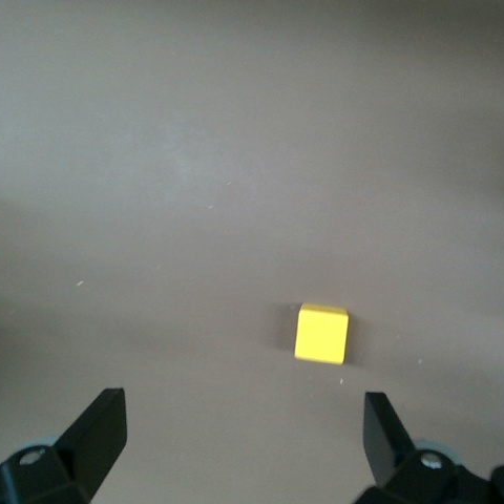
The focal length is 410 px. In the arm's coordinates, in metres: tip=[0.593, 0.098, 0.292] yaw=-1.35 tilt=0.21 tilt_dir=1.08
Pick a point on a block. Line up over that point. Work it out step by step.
Block: pixel (321, 334)
Spot straight below the gripper: (302, 317)
Offset right in the image ≈ 0.020 m
Offset up in the image ≈ -0.018 m
Image right, in the arm's axes = (cos(yaw), sin(yaw)) = (cos(-1.35), sin(-1.35)) = (0.219, -0.976)
Image up, in the arm's axes = (-sin(yaw), cos(yaw)) = (0.976, 0.219)
Move = offset right × image right + offset up × image up = 0.020 × (0.219, -0.976) + (-0.018) × (0.976, 0.219) = (-0.013, -0.023) m
Target = tip + move = (0.593, 0.098) + (-0.013, -0.023) = (0.580, 0.075) m
Distance to move = √((-0.013)² + (-0.023)²) = 0.026 m
Lined up before moving (within 0.02 m)? 0.026 ≥ 0.02, so no
